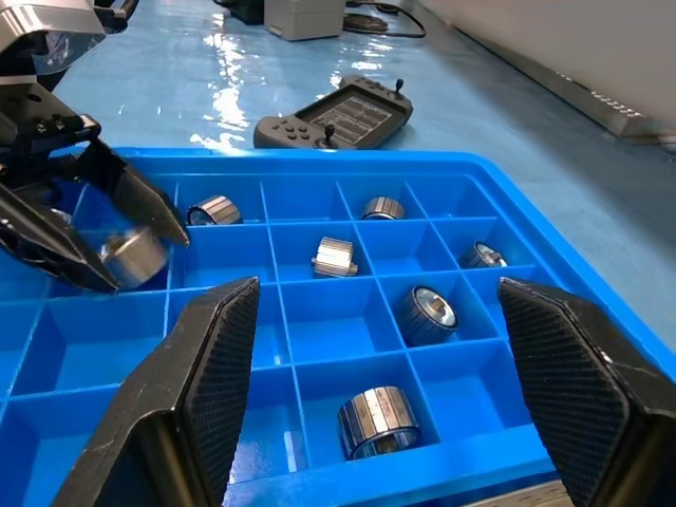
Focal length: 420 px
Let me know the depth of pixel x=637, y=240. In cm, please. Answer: The depth is 37.6 centimeters.
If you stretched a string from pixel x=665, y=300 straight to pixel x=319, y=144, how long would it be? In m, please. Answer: Approximately 0.296 meters.
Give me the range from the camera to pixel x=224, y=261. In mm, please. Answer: I'd say 247 millimeters.
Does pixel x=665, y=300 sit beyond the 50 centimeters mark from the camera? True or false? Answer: false
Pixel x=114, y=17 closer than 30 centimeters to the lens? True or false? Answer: true
